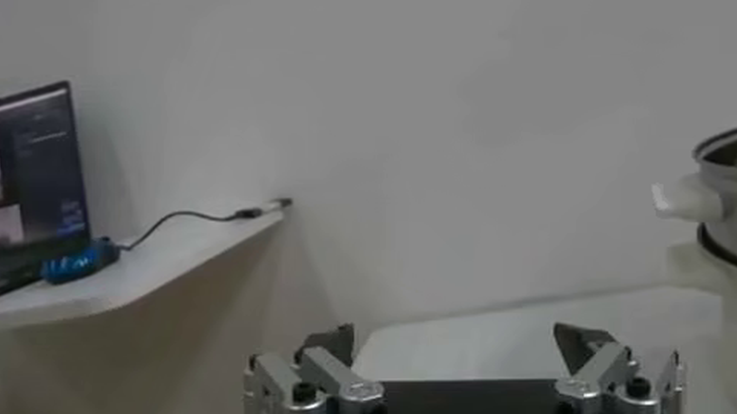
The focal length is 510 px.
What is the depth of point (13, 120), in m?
0.770
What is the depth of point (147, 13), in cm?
74.5
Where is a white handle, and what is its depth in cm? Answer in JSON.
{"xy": [685, 198], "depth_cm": 39.0}
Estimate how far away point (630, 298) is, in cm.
67.6
